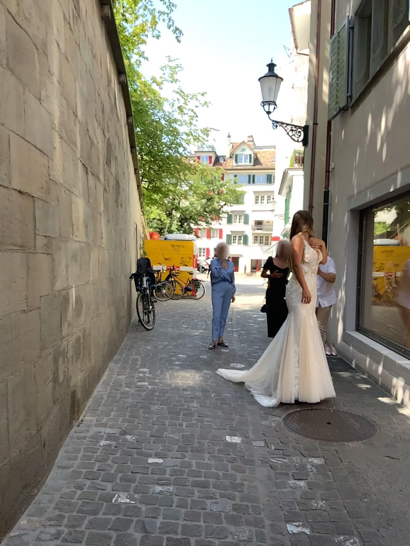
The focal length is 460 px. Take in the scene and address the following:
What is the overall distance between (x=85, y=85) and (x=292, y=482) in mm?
3593

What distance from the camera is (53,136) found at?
9.41ft

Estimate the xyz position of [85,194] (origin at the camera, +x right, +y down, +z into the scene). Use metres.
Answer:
(-1.04, -0.67, 3.97)

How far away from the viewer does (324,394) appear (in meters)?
4.12

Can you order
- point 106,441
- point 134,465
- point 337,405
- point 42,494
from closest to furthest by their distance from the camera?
point 42,494, point 134,465, point 106,441, point 337,405

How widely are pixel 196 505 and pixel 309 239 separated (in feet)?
8.42

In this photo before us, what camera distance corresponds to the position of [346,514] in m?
2.38

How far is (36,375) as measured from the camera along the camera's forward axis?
250cm

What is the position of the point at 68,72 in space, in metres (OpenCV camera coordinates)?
(-1.01, -1.46, 3.37)

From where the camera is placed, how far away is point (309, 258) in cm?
418

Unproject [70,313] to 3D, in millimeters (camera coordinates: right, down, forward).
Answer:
(-990, 308, 3354)

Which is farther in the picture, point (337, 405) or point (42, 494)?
point (337, 405)

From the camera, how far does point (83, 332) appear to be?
3812 mm

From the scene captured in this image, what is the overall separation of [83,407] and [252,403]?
1495 mm

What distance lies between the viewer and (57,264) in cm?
297

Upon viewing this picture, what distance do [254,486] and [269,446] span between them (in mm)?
595

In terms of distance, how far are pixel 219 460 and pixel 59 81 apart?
273 centimetres

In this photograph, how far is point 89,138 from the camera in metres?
4.27

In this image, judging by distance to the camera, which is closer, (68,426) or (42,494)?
(42,494)

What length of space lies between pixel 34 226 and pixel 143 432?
1694mm

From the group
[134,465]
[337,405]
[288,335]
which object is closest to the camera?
[134,465]

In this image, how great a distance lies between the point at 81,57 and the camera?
394 centimetres

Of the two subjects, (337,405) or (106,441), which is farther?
(337,405)
